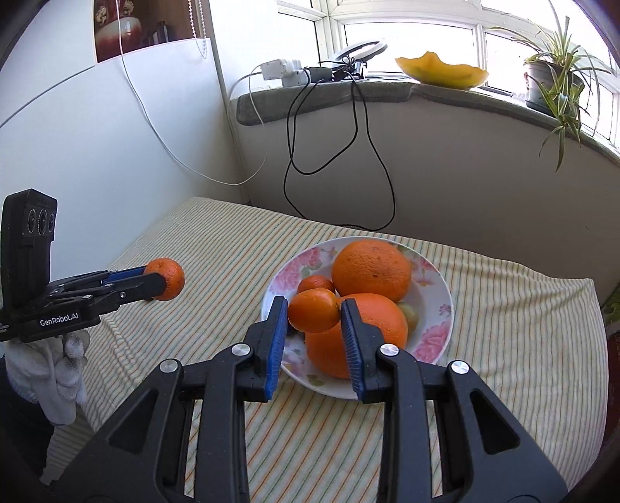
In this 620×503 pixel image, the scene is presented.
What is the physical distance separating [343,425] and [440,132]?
1.436ft

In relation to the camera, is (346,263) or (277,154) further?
(277,154)

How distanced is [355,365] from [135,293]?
0.147 m

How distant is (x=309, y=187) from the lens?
559mm

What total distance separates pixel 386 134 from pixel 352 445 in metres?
0.456

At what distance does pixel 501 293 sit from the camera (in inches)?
8.05

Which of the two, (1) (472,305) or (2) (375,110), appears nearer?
(1) (472,305)

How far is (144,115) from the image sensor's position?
1.148 feet

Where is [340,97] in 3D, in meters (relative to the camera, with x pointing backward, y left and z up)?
(-0.385, -0.054, 0.275)

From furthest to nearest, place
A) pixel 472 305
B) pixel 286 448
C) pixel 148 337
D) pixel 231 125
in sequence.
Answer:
1. pixel 231 125
2. pixel 148 337
3. pixel 472 305
4. pixel 286 448

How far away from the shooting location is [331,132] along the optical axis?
1.451 ft

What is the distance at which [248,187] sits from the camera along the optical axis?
66.7 cm

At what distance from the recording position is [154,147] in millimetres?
398

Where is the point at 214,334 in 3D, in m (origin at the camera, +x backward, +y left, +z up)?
(-0.231, 0.105, -0.097)

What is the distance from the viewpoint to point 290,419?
6.13 inches

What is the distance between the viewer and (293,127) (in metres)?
0.457

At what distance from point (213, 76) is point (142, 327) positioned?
57.5 cm

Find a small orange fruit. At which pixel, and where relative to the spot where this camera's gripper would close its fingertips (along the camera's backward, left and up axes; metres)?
(315, 312), offset (0.026, -0.001, 0.007)

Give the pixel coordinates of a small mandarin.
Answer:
[315,283]
